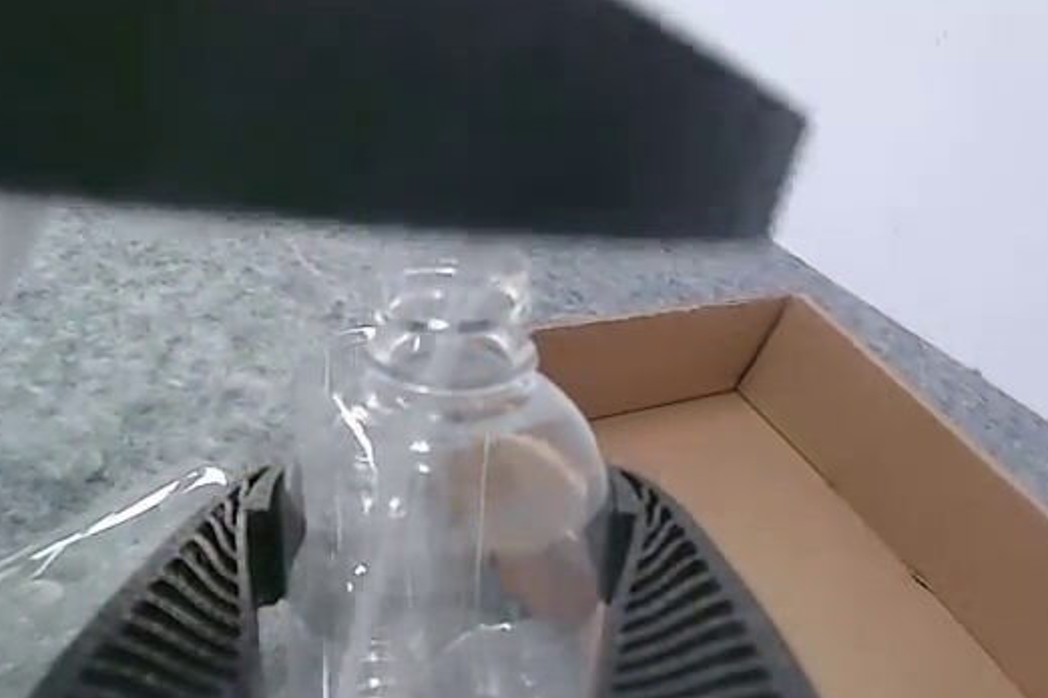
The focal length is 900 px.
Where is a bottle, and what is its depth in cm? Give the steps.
Location: (448, 478)
Edges: (293, 515), (588, 524)
Apparent span = √((588 - 293)² + (524 - 515)²) = 295 px
Actual span ≈ 3.9 cm
Distance from the camera = focal length × actual span / apparent span = 900 × 3.9 / 295 = 11.9 cm
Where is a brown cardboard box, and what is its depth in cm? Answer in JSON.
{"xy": [942, 612], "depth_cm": 29.5}
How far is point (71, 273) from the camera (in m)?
0.293
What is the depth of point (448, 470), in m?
0.115
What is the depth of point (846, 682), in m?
0.262
